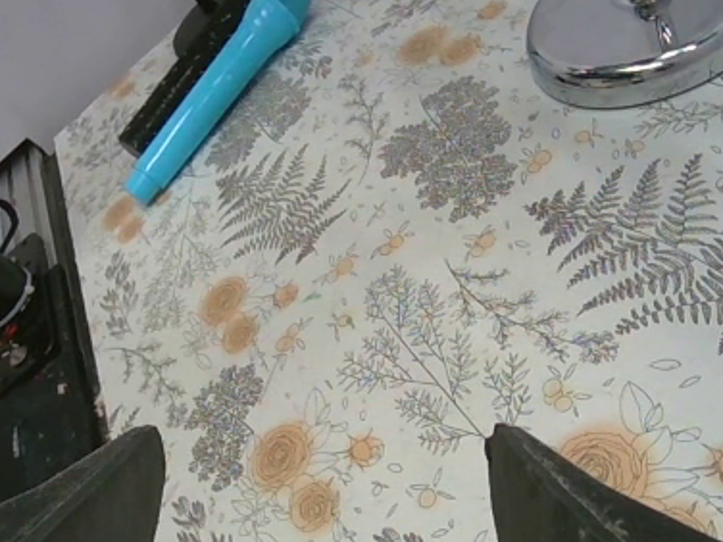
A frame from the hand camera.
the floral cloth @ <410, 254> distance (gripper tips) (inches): 12.1
